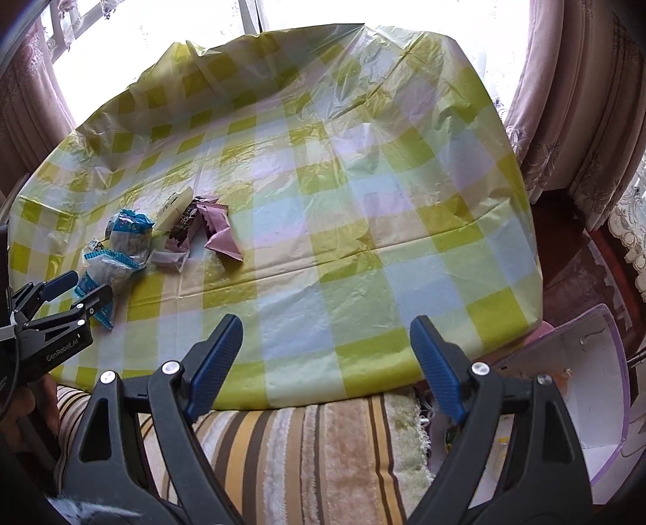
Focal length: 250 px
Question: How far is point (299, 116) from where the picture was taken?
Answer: about 387 millimetres

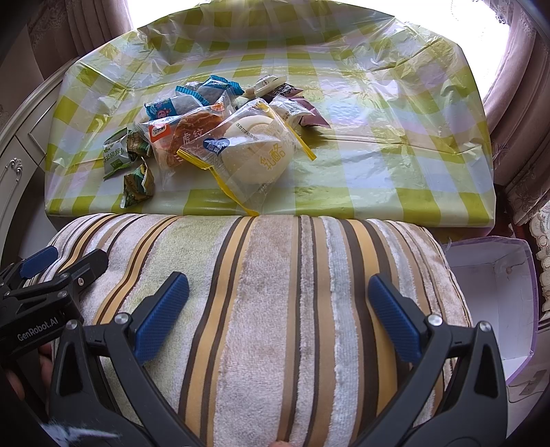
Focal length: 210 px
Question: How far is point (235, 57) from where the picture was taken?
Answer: about 427 millimetres

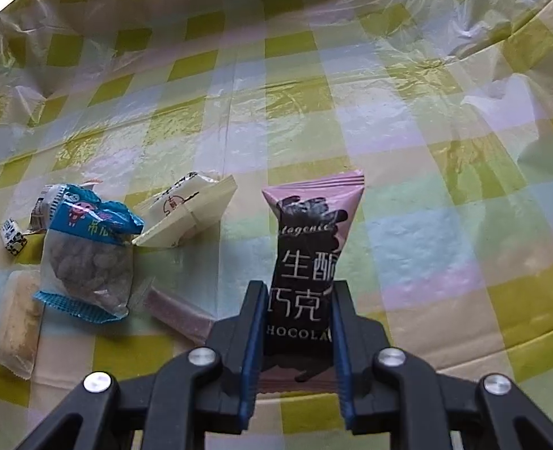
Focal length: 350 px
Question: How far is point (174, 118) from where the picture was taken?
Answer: about 301 millimetres

